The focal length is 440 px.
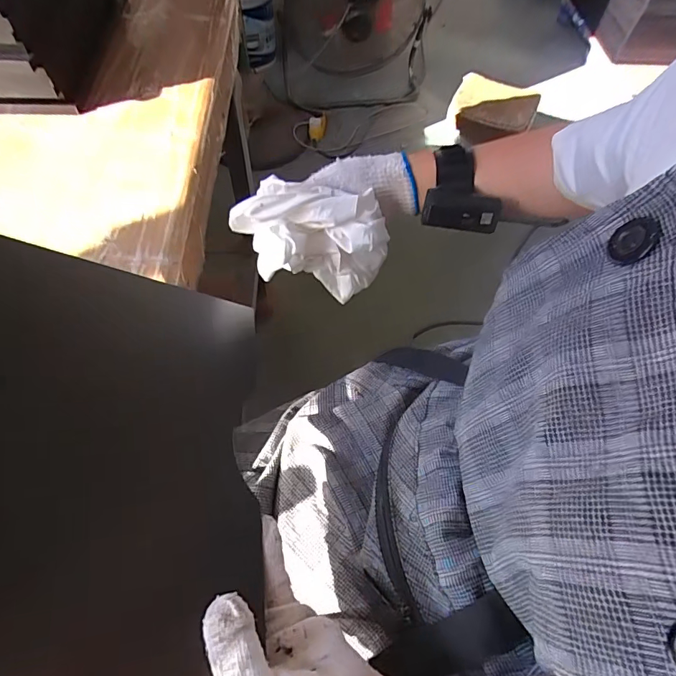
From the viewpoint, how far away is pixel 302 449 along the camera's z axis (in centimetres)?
39.9

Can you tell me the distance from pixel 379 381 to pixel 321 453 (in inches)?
3.72

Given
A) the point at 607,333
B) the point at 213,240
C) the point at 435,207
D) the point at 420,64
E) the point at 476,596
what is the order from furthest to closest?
1. the point at 420,64
2. the point at 213,240
3. the point at 435,207
4. the point at 476,596
5. the point at 607,333

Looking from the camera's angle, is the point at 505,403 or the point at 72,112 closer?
the point at 505,403

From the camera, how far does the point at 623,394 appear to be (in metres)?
0.185

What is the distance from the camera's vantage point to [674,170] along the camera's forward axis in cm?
19.7

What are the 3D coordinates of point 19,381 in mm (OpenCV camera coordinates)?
(-370, 50, 512)

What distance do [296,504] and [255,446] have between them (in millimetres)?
75

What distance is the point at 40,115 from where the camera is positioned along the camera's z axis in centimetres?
53.7

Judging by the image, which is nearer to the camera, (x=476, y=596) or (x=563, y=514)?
(x=563, y=514)

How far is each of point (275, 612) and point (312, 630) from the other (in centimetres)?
2.6

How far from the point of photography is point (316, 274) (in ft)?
1.468

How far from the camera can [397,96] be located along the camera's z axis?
2092 millimetres

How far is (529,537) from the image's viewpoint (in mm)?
193

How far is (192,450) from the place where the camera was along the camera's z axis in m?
0.615

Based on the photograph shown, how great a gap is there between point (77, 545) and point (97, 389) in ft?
0.631

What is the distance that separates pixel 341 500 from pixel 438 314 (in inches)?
13.24

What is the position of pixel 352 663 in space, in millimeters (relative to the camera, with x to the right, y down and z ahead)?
(9, 196, 266)

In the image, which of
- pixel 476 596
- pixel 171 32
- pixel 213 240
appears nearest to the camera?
pixel 476 596

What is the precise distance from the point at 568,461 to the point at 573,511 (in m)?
0.021

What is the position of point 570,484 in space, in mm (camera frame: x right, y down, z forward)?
(98, 62, 186)

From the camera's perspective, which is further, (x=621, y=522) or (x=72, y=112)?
(x=72, y=112)

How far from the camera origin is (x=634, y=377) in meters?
0.185
